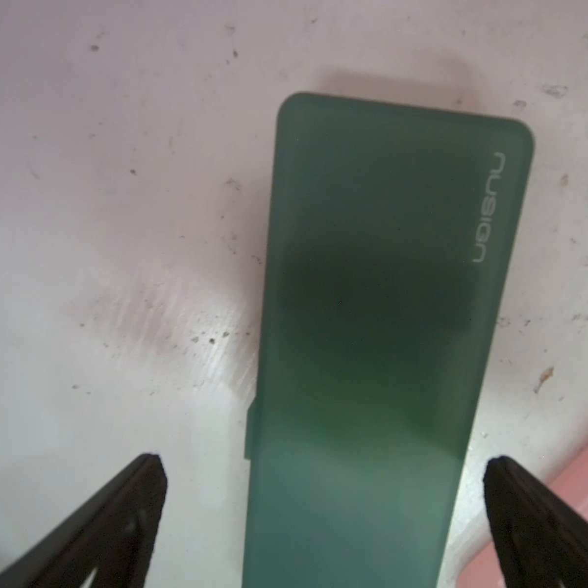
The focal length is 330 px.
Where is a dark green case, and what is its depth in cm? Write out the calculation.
Pixel: (396, 201)
Endpoints: (261, 339), (485, 361)
Span in pixels = √((485 − 261)² + (361 − 339)²) = 225 px
Actual span ≈ 6.8 cm
Distance from the camera = focal length × actual span / span in pixels = 330 × 6.8 / 225 = 10.0 cm
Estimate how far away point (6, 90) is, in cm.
11.1
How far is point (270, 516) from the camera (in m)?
0.112
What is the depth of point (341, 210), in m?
0.092
